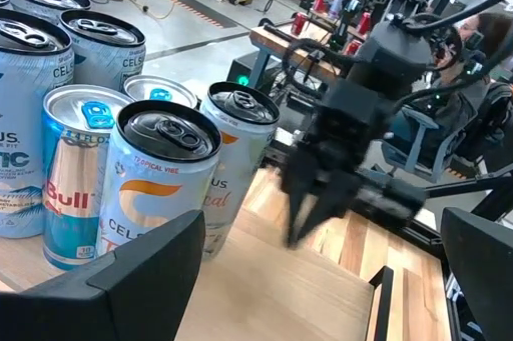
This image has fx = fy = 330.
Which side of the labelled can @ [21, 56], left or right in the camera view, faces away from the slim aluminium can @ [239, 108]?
Left.
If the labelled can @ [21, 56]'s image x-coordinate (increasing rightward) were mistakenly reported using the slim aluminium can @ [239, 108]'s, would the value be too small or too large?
Too large.
